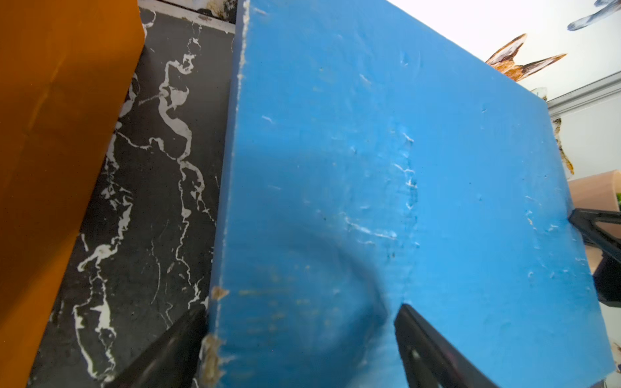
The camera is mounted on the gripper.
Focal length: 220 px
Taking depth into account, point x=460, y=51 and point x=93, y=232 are 30.6 cm apart.
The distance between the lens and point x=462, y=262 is 13.2 cm.
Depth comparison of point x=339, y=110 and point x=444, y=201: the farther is point x=444, y=201.
